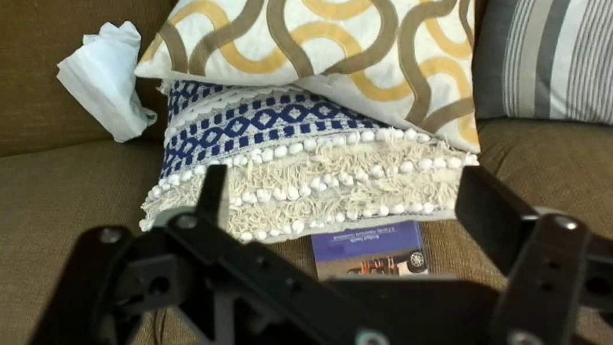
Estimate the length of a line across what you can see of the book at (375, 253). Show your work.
Physical size: about 15.6 cm
Endpoints: (315, 262), (423, 246)
Apparent size = sqrt((423 - 315)^2 + (262 - 246)^2) = 109 px
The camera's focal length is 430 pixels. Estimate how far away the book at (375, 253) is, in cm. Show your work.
Distance from the camera = focal length * physical size / apparent size = 430 * 15.6 / 109 = 61.5 cm
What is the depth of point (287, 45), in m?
0.524
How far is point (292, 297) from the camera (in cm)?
8.2
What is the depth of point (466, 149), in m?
0.544
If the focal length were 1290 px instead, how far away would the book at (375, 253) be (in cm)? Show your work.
Distance from the camera = focal length * physical size / apparent size = 1290 * 15.6 / 109 = 184.6 cm
